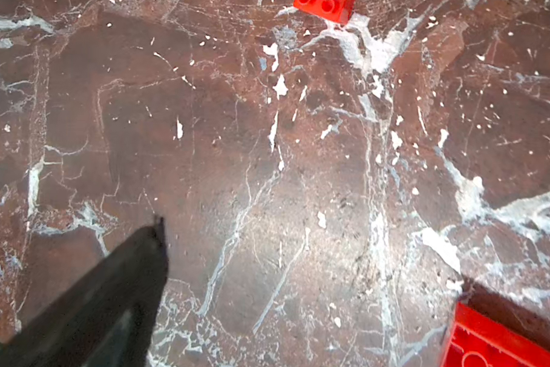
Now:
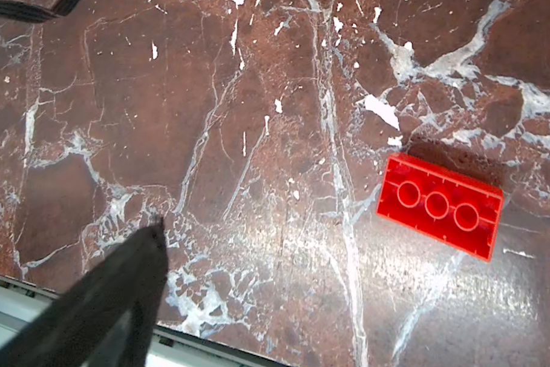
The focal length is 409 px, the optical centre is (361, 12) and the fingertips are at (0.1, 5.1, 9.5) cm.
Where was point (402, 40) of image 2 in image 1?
[471, 173]
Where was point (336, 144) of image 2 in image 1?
[387, 276]
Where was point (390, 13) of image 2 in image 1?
[459, 139]
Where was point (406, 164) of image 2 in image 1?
[475, 334]
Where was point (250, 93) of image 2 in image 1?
[290, 199]
